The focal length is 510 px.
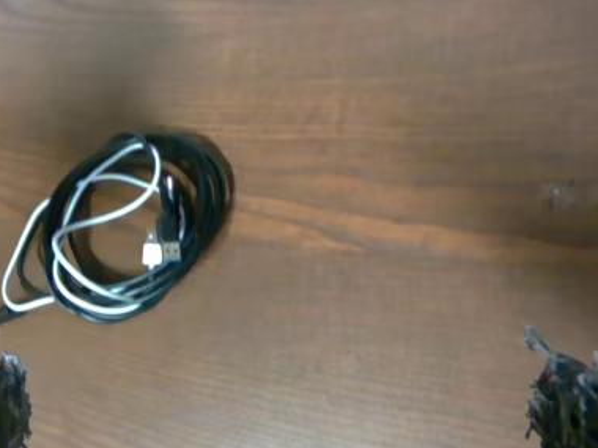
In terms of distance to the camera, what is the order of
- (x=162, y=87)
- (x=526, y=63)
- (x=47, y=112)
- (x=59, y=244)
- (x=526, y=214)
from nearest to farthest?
(x=526, y=214), (x=526, y=63), (x=59, y=244), (x=162, y=87), (x=47, y=112)

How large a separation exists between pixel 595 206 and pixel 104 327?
0.324 meters

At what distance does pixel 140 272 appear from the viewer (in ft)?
1.201

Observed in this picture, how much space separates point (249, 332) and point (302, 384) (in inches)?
1.89

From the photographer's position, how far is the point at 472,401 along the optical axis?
279mm

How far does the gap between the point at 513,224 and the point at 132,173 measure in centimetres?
27.7

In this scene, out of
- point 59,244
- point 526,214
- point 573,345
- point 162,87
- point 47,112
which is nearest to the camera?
point 573,345

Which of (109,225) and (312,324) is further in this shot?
(109,225)

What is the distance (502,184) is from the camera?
31.4 centimetres

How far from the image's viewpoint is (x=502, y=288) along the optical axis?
11.59 inches

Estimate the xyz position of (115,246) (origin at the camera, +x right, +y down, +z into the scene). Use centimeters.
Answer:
(-14.0, 1.7, 38.2)

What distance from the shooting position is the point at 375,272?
0.318m

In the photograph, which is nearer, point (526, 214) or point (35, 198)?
point (526, 214)

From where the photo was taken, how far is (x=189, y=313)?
1.130 feet

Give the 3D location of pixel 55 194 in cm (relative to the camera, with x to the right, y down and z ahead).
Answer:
(-19.0, -2.3, 38.6)

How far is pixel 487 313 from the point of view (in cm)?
29.2

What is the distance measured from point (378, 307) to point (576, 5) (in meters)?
0.234

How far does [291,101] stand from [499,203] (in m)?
0.162

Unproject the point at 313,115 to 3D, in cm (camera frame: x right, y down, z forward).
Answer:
(1.0, -7.8, 36.9)

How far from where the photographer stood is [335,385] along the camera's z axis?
0.989ft

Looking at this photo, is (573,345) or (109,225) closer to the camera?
(573,345)

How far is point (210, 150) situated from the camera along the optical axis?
1.267 ft

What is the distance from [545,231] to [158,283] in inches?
9.53
